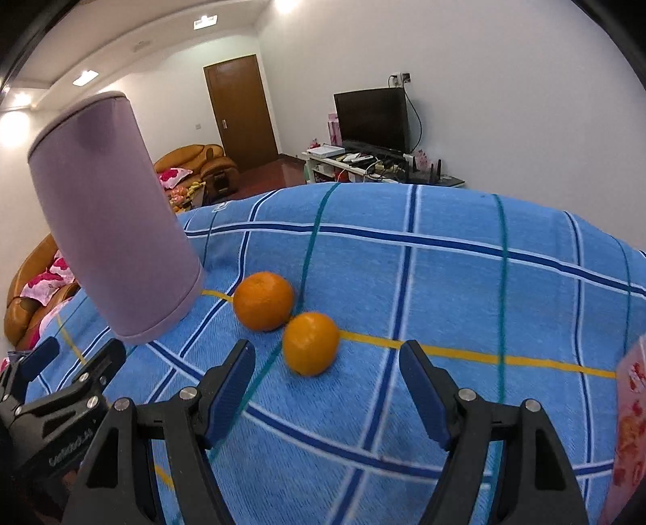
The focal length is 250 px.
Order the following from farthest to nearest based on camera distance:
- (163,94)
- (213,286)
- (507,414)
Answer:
(163,94) → (213,286) → (507,414)

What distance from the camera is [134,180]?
5.93 inches

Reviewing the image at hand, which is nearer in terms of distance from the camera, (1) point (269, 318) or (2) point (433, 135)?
(1) point (269, 318)

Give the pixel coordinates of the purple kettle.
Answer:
(109,218)

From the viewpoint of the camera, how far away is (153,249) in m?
0.180

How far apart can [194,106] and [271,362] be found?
4.371 metres

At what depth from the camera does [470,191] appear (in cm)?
18.2

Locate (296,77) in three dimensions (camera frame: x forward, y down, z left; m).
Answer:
(2.269, -2.441, 0.349)

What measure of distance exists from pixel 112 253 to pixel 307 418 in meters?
0.195

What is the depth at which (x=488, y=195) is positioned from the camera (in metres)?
0.174

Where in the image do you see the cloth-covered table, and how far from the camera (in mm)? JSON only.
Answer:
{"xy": [444, 259], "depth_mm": 169}

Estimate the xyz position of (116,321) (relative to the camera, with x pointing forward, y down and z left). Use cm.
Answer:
(17.5, 4.2, 20.4)

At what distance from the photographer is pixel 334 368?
0.509ft

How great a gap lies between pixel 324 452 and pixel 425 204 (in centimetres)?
19.3

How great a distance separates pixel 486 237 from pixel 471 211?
0.083ft

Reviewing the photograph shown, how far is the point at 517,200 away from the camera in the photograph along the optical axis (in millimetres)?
160

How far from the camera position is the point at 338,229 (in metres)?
0.202

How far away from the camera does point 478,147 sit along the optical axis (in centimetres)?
100.2

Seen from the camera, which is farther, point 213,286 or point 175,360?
point 213,286
